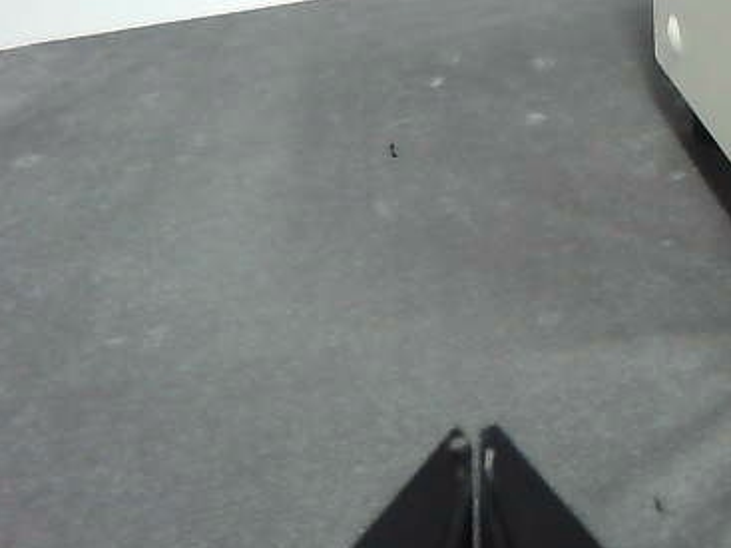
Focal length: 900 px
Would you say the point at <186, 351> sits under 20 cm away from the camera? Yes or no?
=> No
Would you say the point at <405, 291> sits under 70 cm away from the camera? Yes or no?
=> Yes
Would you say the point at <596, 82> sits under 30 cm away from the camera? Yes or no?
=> No
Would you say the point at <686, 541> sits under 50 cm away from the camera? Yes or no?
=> Yes
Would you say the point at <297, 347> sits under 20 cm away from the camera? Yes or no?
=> No
